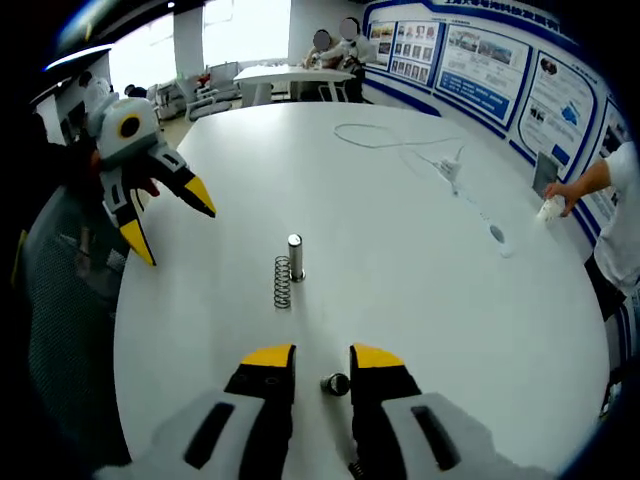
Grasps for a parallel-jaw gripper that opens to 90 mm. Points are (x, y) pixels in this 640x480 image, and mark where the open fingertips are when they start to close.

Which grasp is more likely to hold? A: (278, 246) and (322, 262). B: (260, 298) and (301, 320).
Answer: A

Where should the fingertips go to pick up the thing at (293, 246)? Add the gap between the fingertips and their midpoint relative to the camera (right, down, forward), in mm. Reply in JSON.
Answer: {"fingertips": [[274, 262], [317, 262]], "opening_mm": 40, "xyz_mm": [-26, 16, 190]}

